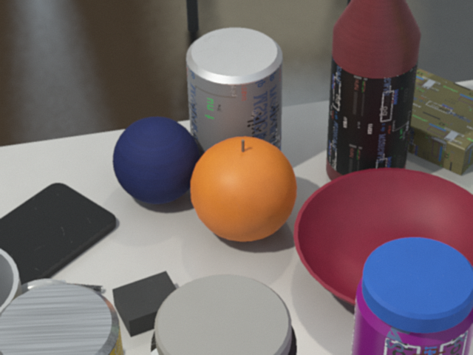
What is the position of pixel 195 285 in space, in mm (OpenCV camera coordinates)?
(-25, 65, 642)

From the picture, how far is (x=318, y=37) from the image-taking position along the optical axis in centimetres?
253.3

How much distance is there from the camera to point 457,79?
7.859ft

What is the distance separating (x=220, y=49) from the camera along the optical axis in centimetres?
81.8

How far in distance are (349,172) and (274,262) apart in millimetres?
101

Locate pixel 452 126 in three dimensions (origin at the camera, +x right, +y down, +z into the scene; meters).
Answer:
(0.177, -0.041, 0.873)

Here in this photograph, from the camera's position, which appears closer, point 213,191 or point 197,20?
point 213,191

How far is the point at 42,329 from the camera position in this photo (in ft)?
1.995

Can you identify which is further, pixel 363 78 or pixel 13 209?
pixel 13 209

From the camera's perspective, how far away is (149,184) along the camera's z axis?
0.809 meters

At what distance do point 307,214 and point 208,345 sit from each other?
0.211 m

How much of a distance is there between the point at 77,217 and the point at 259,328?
25.8 centimetres

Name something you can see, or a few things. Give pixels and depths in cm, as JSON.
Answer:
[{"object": "bowl", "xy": [376, 220], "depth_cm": 82.2}, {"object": "ball", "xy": [155, 160], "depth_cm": 80.3}]

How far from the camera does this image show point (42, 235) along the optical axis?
81.3 cm

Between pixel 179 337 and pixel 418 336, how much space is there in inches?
5.36

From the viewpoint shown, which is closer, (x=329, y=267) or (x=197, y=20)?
(x=329, y=267)

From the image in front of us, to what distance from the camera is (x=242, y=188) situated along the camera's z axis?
2.515 feet

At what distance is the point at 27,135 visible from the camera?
2.267 meters
